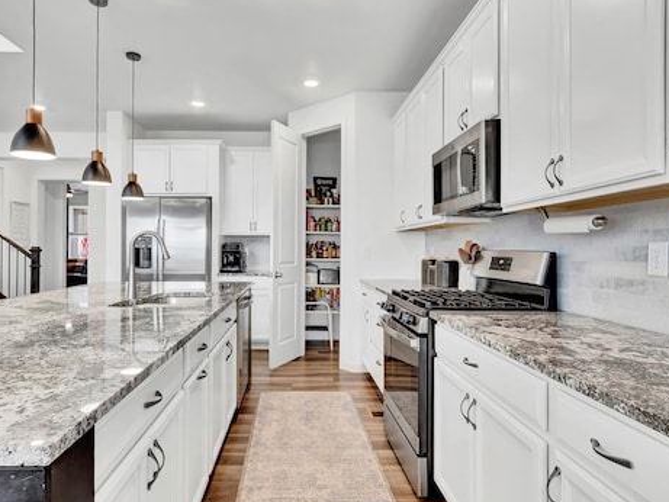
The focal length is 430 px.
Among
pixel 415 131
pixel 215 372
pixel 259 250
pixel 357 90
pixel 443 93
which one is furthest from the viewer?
pixel 259 250

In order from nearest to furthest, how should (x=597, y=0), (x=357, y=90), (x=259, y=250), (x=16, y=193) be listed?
(x=597, y=0) < (x=357, y=90) < (x=259, y=250) < (x=16, y=193)

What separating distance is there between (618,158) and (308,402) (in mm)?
2628

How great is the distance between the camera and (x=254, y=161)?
542 centimetres

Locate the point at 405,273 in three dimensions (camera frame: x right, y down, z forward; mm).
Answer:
(678, 220, 4324)

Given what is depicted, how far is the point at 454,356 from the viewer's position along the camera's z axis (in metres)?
1.79

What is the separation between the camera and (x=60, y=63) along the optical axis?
350 cm

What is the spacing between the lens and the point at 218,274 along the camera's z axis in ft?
16.9

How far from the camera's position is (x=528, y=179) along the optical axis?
186 centimetres

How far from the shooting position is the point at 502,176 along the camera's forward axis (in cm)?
209

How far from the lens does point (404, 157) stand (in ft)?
12.5

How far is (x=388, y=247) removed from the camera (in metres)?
4.30

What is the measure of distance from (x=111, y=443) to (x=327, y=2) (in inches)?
108

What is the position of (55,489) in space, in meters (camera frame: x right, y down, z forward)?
(-0.43, 0.36, 0.62)

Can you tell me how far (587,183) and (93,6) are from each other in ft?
9.90

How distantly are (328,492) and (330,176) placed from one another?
418 cm

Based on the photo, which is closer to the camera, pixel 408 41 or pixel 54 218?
pixel 408 41

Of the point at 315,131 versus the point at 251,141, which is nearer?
the point at 315,131

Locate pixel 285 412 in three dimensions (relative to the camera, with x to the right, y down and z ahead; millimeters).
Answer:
(-367, 1157, 3068)

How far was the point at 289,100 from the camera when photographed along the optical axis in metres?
4.50

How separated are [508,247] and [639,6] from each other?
1.54 metres

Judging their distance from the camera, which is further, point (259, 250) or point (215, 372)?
point (259, 250)

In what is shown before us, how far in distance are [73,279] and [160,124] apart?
552cm
